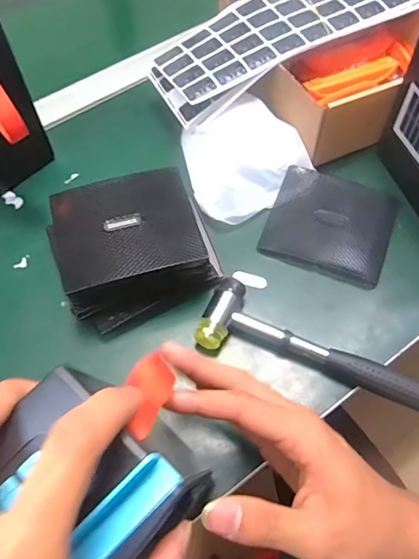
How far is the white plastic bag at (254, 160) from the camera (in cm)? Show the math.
Edges: (193, 194), (299, 134)
True size ≈ 11.4 cm
Size in the image = √((299 - 193)² + (194 - 134)²) = 122 px
Focal length ≈ 460 px
Distance from the camera = focal length · true size / size in the image = 460 · 11.4 / 122 = 43.0 cm
